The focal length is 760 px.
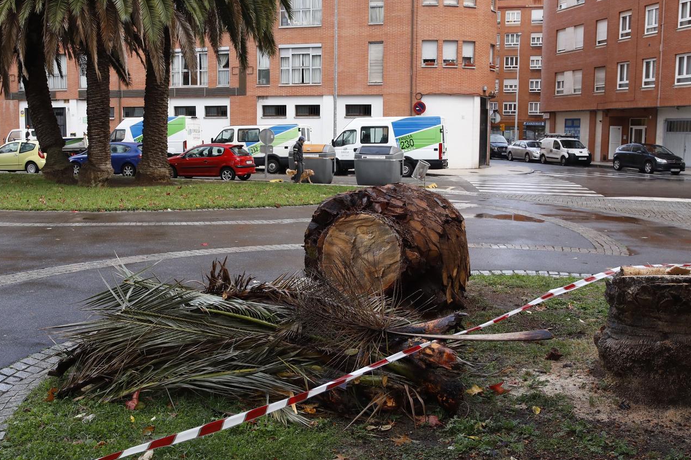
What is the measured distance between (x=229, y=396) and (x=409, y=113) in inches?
1443

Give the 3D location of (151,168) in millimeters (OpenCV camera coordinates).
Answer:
(-5911, -1875, 22770)

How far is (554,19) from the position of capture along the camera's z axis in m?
53.8

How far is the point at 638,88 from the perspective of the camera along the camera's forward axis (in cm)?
4472

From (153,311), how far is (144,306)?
0.13m

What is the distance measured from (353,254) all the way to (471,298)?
1.57 metres

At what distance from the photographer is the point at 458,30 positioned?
3980 centimetres

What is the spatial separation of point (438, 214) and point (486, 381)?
7.13 ft

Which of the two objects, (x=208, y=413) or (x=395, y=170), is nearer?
(x=208, y=413)

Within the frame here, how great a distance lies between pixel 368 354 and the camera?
4.71 metres

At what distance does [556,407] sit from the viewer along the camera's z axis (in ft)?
15.3

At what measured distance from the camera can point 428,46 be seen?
131 feet

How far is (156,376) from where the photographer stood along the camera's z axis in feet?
16.0

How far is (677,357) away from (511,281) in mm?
4182

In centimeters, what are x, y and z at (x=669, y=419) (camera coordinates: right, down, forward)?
(186, 109, 445)

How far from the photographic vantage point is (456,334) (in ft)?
16.5

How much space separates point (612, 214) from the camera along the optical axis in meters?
17.5

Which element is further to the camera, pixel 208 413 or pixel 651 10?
pixel 651 10

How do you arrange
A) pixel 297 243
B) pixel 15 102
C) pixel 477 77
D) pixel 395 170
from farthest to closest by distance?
pixel 15 102
pixel 477 77
pixel 395 170
pixel 297 243

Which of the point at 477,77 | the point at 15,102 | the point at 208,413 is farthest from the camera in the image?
the point at 15,102

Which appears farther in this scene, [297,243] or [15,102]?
[15,102]

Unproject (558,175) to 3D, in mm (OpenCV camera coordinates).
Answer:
(9888, -2555, 35731)

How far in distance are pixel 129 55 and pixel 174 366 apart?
70.8 ft
